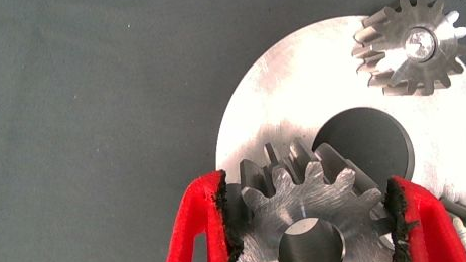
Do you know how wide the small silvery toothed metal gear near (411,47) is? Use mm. ~42 millimeters.
